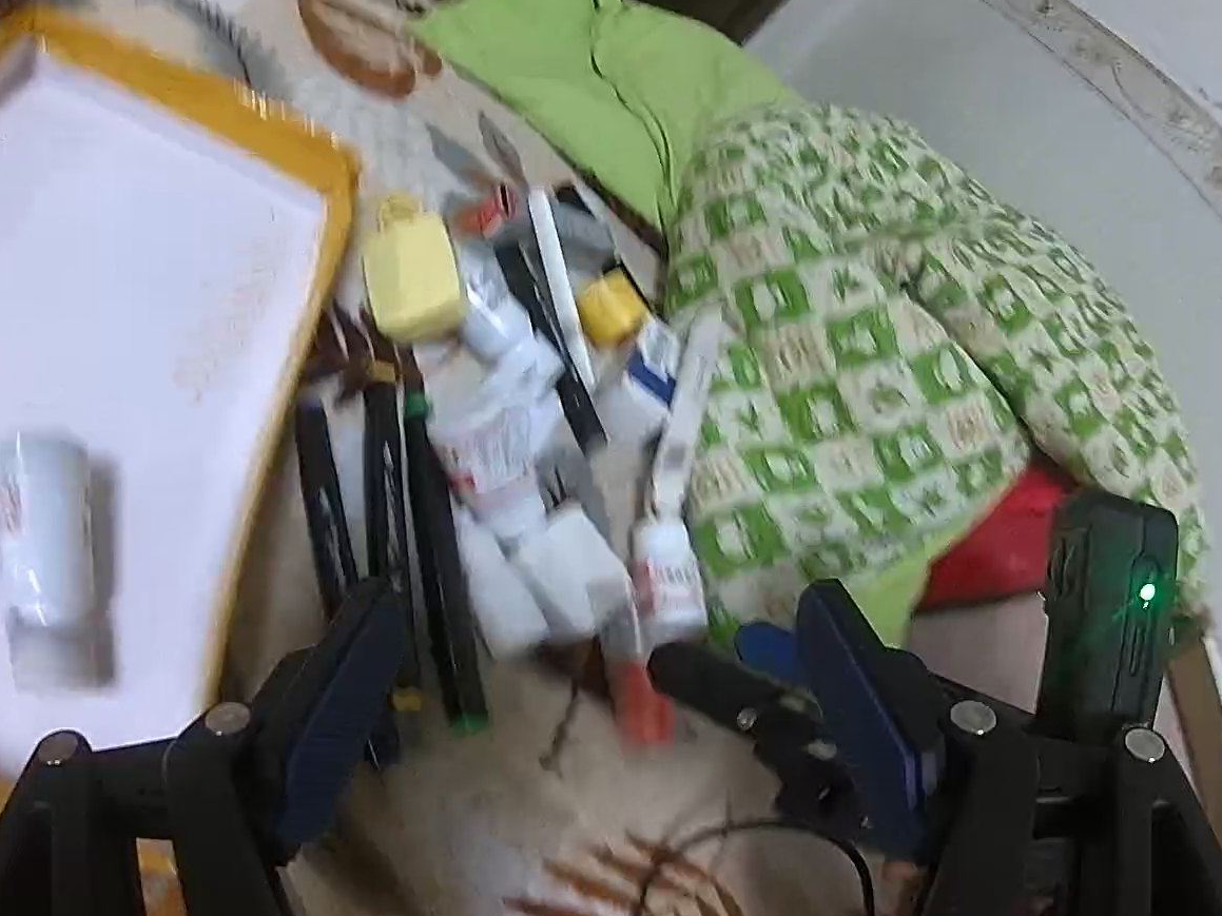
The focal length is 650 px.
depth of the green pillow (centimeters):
57.0
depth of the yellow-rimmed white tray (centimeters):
21.3
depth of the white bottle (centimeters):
13.5
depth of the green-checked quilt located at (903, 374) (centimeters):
37.1
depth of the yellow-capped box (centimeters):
39.1
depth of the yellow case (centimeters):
29.8
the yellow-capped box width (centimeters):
4.1
